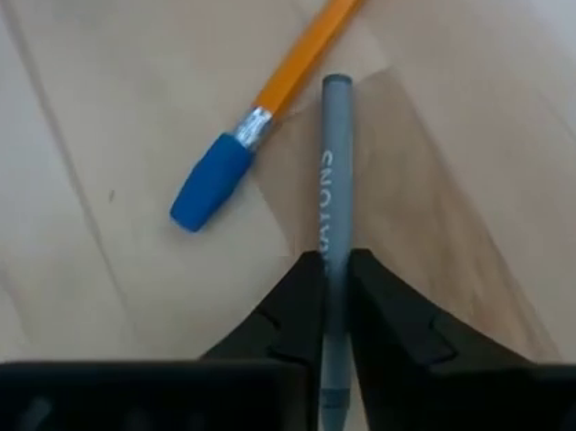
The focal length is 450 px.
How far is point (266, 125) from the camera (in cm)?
8.4
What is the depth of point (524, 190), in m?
0.084
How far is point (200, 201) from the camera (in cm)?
8.2
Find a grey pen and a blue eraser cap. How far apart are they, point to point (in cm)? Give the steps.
Grey pen: pixel (330, 413), depth ≈ 8.2 cm
Blue eraser cap: pixel (219, 170), depth ≈ 8.2 cm
Gap across the image ≈ 4.9 cm
Depth gap = 8.2 - 8.2 = 0.0 cm
Distance = √(gap across the image² + depth gap²) = √(4.9² + 0.0²) = 4.9 cm
